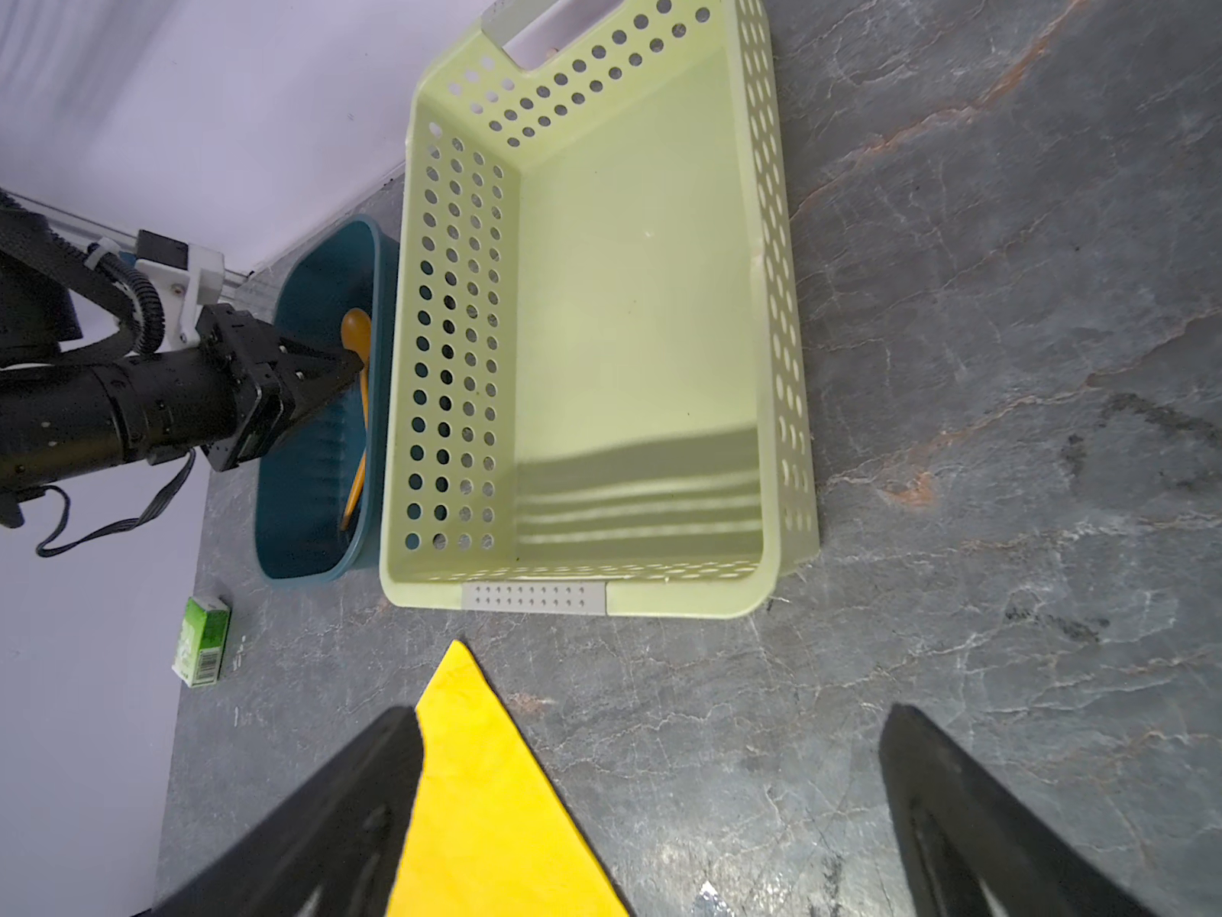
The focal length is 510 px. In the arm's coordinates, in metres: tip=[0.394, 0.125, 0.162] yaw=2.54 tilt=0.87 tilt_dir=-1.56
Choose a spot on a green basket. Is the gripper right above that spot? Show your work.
Green basket: pixel (603, 479)
Going straight down, the gripper lands at: (843, 633)
Gap right in the picture ~ -0.124 m
Gap up in the picture ~ 0.070 m
Picture right, in the arm's axes = (cos(yaw), sin(yaw)) = (cos(2.54), sin(2.54)) = (-0.824, 0.566)
Picture up, in the arm's axes = (-sin(yaw), cos(yaw)) = (-0.566, -0.824)
Move = gap right * picture right + gap up * picture up = -0.124 * (-0.824, 0.566) + 0.070 * (-0.566, -0.824) = (0.063, -0.128) m
Target = tip + move = (0.394, 0.125) + (0.063, -0.128) = (0.457, -0.003) m
Length of the move = sqrt(0.063**2 + (-0.128)**2) = 0.143 m
Lined up (within 0.02 m)? 0.143 >= 0.02, so no
